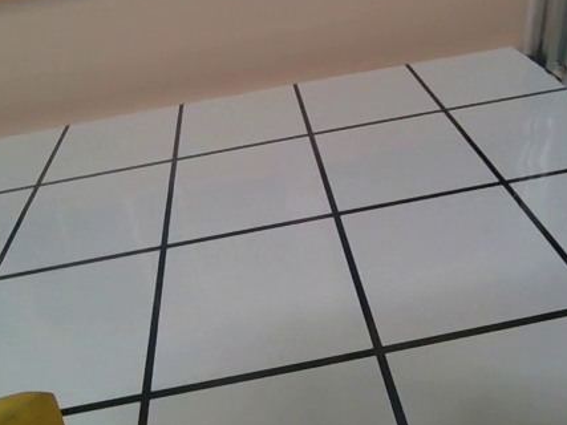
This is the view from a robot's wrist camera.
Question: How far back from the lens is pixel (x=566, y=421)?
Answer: 7.1 inches

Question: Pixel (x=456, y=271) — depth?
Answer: 9.8 inches

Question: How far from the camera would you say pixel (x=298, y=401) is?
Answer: 8.1 inches

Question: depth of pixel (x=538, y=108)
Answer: 14.3 inches

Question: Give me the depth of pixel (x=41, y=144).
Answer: 17.3 inches

